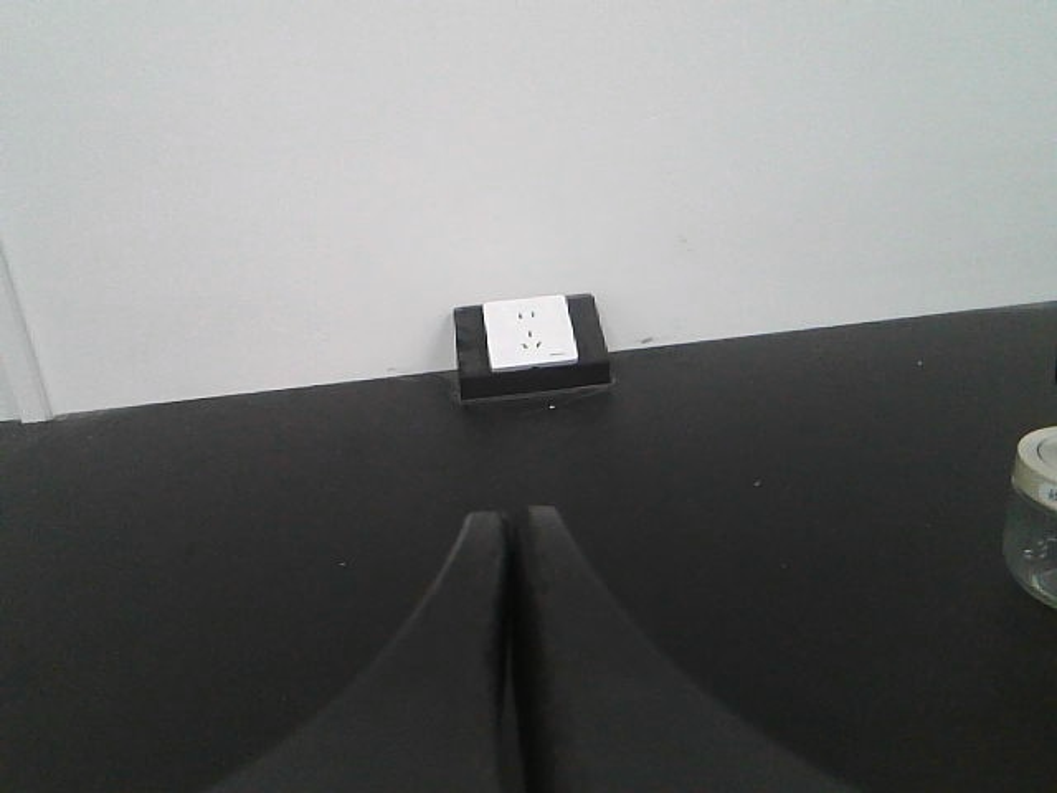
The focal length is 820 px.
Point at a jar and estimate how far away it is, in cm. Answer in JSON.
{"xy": [1029, 544], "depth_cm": 42.4}
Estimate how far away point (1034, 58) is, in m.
0.790
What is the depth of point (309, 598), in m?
0.501
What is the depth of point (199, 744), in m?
0.399
